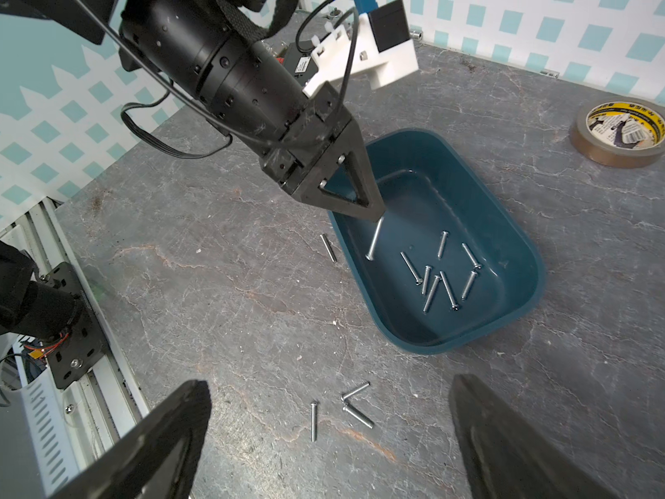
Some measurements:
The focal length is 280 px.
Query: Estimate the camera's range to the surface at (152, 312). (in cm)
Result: approximately 39 cm
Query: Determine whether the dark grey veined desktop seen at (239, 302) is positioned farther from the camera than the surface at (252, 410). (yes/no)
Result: yes
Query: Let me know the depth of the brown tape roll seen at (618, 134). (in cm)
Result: approximately 36 cm
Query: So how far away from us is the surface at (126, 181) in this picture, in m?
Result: approximately 0.54 m
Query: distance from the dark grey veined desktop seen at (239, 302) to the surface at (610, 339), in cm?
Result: approximately 41 cm
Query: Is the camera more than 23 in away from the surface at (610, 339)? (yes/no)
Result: no
